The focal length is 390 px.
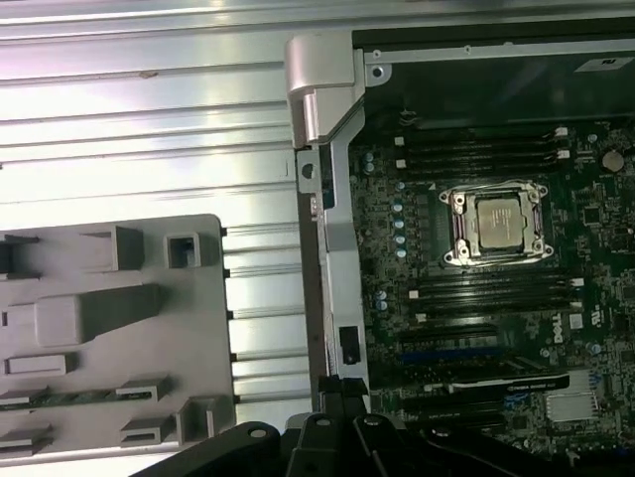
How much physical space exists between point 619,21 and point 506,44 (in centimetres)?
6.4

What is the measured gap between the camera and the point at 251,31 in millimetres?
383

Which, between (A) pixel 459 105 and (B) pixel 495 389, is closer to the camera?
(B) pixel 495 389

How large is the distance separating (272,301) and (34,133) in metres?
0.28

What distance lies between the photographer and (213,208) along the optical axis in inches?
14.79

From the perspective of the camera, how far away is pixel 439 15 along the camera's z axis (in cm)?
38.3

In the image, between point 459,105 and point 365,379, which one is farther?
point 459,105

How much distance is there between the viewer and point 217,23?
0.38 metres

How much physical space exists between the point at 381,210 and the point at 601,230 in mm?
208

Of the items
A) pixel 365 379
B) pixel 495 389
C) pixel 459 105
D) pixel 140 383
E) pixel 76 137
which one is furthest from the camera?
pixel 76 137

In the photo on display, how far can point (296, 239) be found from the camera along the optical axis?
1.233 feet

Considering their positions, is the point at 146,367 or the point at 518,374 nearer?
the point at 518,374

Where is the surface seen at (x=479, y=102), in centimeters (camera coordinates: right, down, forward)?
(13.0, -11.2, 30.9)

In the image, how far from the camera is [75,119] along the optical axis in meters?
0.38

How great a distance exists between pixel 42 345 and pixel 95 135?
229 millimetres

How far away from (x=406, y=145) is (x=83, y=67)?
320mm

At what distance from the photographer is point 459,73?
237mm

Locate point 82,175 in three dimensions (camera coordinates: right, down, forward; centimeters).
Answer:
(-22.4, -6.6, 37.5)

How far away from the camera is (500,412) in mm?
354

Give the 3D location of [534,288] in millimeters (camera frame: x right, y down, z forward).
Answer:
(200, 41, 358)

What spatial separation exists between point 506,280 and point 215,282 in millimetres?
268

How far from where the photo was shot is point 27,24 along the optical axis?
0.38m

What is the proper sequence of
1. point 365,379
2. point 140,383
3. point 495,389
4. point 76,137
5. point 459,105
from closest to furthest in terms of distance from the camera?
point 365,379
point 495,389
point 459,105
point 140,383
point 76,137
